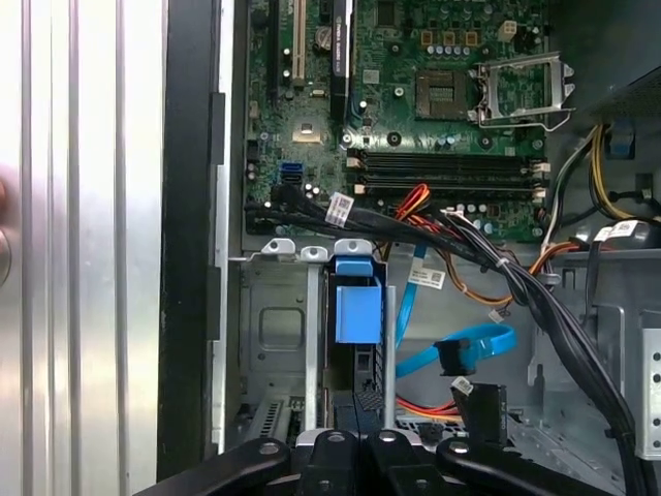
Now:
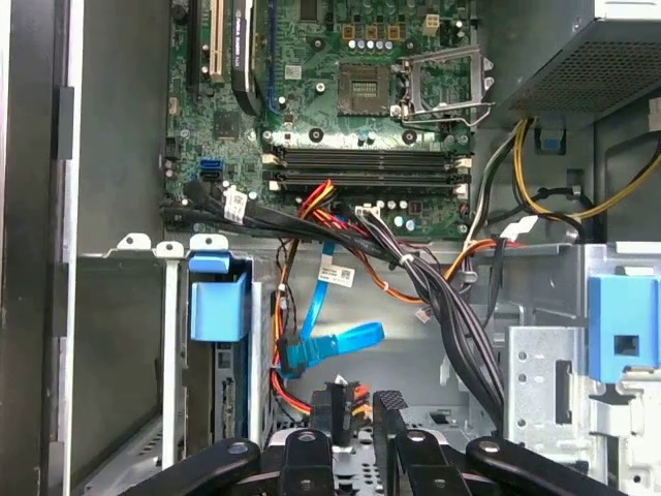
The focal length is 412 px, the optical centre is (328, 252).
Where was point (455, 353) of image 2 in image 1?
[570, 356]
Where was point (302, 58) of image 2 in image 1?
[379, 62]
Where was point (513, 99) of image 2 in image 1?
[599, 105]
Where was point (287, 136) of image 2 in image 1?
[366, 140]
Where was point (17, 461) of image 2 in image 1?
[179, 462]
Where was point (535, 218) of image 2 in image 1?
[634, 223]
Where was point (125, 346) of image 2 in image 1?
hidden
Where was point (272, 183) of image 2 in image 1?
[357, 186]
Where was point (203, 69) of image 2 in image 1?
[285, 73]
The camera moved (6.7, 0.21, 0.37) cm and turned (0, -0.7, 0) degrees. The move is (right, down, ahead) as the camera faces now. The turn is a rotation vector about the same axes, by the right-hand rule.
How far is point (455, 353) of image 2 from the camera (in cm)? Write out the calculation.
Match in image 1: (570, 356)
Lens distortion: small
Without the rotation = (570, 356) rotated by (0, 0.7, 0) degrees = (577, 357)
Parallax in x = 577 − 455 = 122 px
Pixels from centre = 577 − 328 = 249 px
Depth = (focal length × move right − pixels from centre × move ahead) / parallax = (412 × 6.7 − 249 × 0.37) / 122 = (2760.4 − 92.13) / 122 = 2668.27 / 122 = 21.9 cm
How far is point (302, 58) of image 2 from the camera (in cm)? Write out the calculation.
Match in image 1: (379, 62)
Lens distortion: small
Without the rotation = (379, 62) rotated by (0, 0.7, 0) degrees = (384, 62)
Parallax in x = 384 − 302 = 82 px
Pixels from centre = 384 − 328 = 56 px
Depth = (focal length × move right − pixels from centre × move ahead) / parallax = (412 × 6.7 − 56 × 0.37) / 82 = (2760.4 − 20.72) / 82 = 2739.68 / 82 = 33.4 cm
